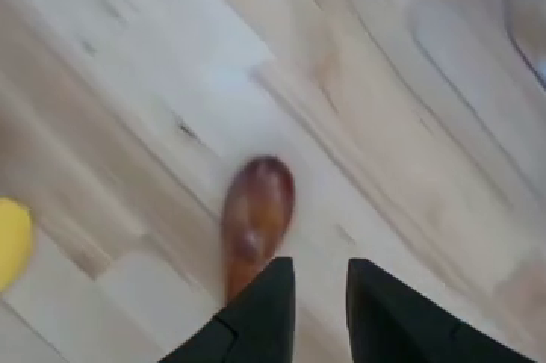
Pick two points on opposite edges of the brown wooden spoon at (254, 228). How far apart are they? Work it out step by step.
Actual size ≈ 3.8 cm
Opposite edges: (222, 221), (283, 236)
Size in pixels = √((283 - 222)² + (236 - 221)²) = 63 px
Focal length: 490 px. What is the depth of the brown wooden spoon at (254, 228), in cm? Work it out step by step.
Depth = focal length · actual size / size in pixels = 490 · 3.8 / 63 = 29.6 cm
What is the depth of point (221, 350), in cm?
6.4
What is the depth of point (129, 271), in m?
0.297
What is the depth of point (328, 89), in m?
0.314
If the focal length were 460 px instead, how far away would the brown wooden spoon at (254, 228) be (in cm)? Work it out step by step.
Depth = focal length · actual size / size in pixels = 460 · 3.8 / 63 = 27.7 cm
